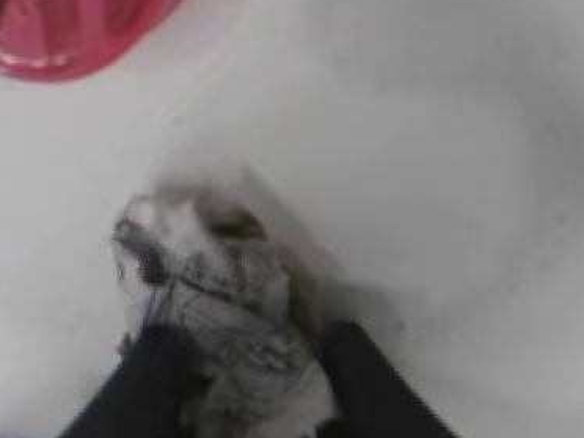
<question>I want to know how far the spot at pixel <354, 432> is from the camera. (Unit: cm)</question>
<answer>The depth is 9.2 cm.</answer>
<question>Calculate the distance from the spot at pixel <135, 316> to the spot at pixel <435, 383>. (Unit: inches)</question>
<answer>Just about 1.9 in.</answer>
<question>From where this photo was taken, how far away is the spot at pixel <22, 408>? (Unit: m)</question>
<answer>Looks like 0.135 m.</answer>
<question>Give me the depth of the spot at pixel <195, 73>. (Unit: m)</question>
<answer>That's 0.103 m.</answer>
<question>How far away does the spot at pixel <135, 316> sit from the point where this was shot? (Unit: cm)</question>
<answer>Looks like 11.0 cm.</answer>
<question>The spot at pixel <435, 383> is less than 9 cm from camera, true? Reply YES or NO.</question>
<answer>NO.</answer>
